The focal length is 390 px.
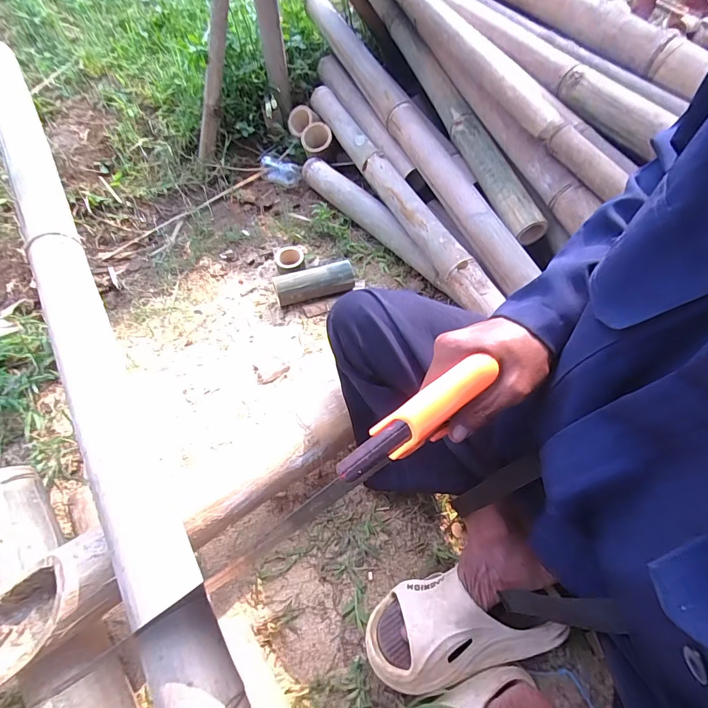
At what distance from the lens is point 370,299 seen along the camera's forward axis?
1.688 feet

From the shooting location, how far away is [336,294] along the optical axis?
2.713ft

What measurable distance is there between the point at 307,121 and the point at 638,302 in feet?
3.410

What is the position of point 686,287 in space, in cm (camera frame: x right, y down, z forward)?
(17.8, -3.5, 20.6)

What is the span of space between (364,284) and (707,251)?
2.244ft

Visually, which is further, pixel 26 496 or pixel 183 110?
pixel 183 110

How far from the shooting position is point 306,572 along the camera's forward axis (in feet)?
1.836

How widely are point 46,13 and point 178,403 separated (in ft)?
4.606

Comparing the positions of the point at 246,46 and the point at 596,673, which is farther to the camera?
the point at 246,46

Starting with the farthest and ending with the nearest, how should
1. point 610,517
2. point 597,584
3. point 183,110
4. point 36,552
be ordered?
point 183,110, point 36,552, point 597,584, point 610,517

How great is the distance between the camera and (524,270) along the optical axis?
2.218ft

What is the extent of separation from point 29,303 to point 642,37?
123.7 cm

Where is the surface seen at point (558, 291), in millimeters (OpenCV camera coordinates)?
(159, -49, 300)

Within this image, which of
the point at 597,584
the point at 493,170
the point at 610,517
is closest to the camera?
the point at 610,517

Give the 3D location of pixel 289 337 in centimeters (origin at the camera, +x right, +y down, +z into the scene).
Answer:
(-12.8, -3.3, 77.2)

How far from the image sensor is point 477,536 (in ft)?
1.610

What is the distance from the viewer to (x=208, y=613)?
356mm

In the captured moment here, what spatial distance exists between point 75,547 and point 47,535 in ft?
0.424

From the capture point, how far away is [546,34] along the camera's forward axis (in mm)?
716

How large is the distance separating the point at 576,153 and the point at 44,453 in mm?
1000

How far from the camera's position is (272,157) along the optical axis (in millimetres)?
1017

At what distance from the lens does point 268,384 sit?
2.336 ft

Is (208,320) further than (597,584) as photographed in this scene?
Yes
